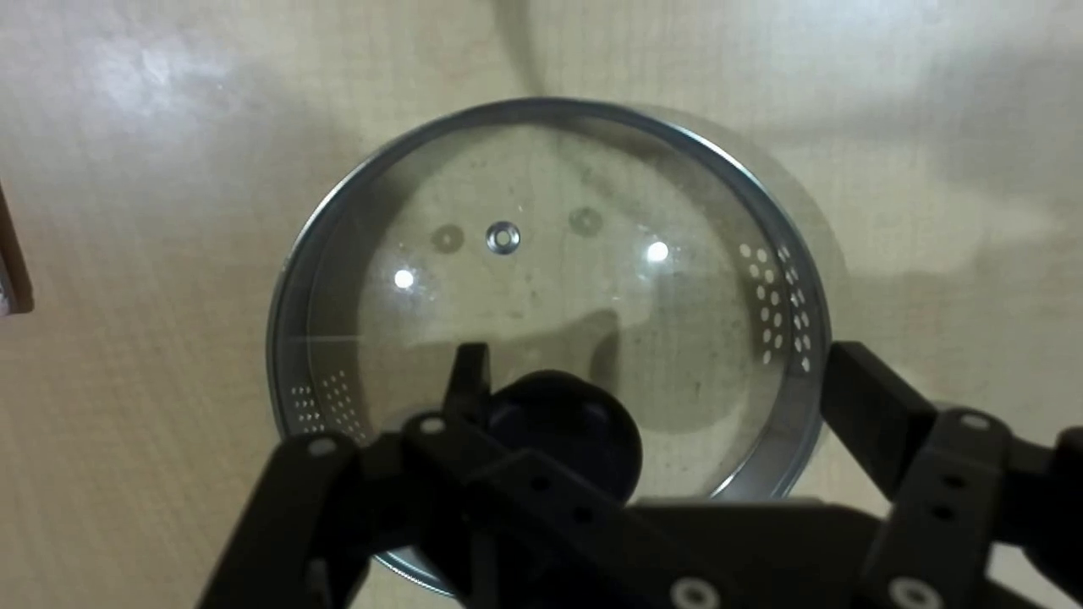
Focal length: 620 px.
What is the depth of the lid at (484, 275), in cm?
23.4
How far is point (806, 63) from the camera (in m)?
0.22
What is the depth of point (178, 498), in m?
0.28
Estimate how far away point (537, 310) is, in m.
0.25
